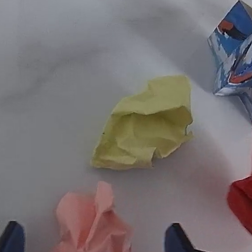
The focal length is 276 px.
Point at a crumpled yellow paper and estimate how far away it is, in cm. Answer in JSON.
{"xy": [144, 122], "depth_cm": 13.4}
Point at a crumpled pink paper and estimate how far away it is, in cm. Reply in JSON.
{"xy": [91, 243], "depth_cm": 11.2}
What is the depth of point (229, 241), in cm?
15.0
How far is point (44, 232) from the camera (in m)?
0.129
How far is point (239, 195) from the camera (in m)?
0.118
